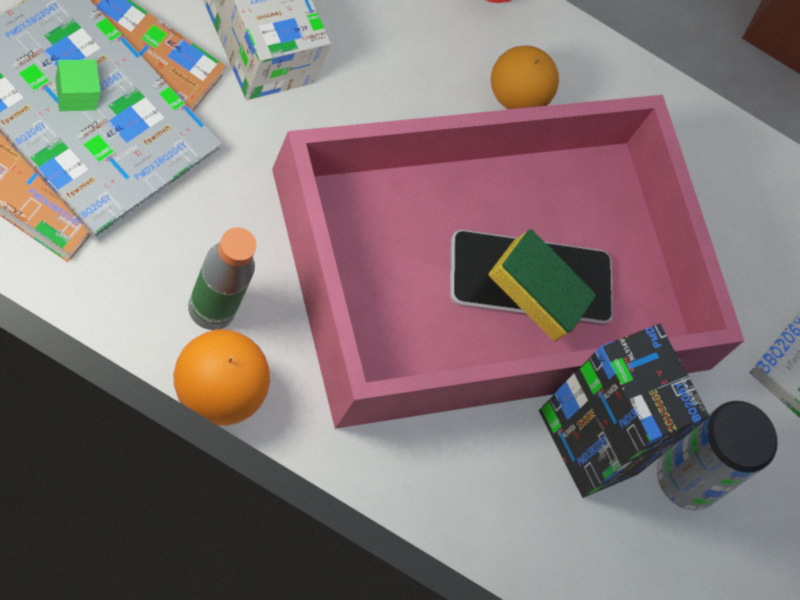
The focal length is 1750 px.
Looking through the camera, the can at pixel [718, 455] is about 5 ft away.
Measured from the camera, the bottle at pixel [223, 280] is 5 ft away.
Between the point at [673, 289] and the box at pixel [622, 410], the one that comes first in depth is the box at pixel [622, 410].
The scene depth at the cube at pixel [77, 85] is 5 ft.
The camera is separated from the point at [3, 458] by 4 ft.
The range from the camera to the point at [639, 73] is 6 ft.
The estimated distance from the box at pixel [622, 410] to the cube at pixel [77, 85] is 2 ft.
The estimated depth of the point at [522, 572] from the camera is 5 ft.
